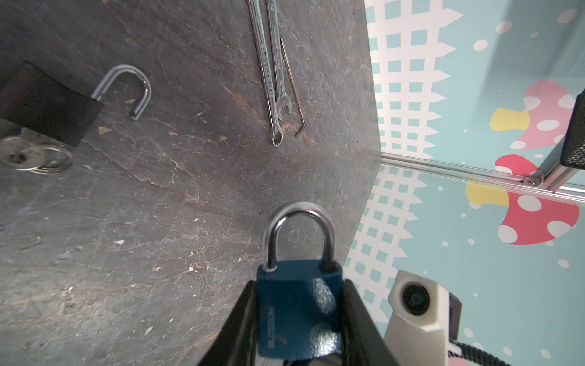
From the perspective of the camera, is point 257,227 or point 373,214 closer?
point 257,227

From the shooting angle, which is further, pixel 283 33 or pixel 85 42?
pixel 283 33

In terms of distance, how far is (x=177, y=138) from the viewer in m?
0.169

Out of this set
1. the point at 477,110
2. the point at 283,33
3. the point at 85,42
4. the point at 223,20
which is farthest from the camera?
the point at 477,110

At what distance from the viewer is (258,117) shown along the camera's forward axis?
0.234m

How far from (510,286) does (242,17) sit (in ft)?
2.547

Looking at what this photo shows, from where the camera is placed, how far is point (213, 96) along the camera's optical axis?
0.613 ft

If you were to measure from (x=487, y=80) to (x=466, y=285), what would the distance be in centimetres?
47.6

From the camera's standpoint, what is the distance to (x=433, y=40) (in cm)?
42.4

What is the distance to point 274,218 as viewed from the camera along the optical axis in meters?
0.086

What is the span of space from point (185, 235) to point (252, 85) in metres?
0.156

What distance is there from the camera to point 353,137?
48.0 centimetres

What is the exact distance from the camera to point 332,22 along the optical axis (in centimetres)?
31.3

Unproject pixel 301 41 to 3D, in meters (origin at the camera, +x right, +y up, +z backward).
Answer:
(0.007, 0.165, -0.266)

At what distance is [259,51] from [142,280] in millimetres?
224

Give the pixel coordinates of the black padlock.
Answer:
[47,106]

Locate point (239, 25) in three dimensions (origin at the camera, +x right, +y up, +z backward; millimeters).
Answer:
(-53, 133, -193)

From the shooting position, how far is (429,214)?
26.05 inches
